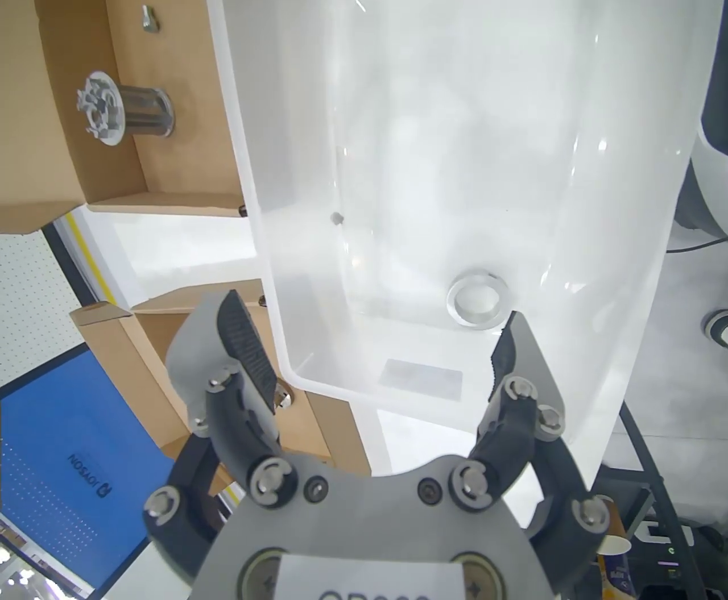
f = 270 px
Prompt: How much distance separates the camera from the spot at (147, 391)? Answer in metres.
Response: 0.484 m

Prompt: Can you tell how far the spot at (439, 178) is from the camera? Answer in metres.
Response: 0.199 m

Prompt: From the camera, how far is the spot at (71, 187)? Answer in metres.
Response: 0.251 m

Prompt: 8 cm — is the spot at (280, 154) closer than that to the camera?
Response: Nope

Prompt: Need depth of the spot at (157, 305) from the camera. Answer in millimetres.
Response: 308 mm

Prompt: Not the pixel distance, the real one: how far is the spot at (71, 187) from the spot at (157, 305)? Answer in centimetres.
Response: 14.2 cm

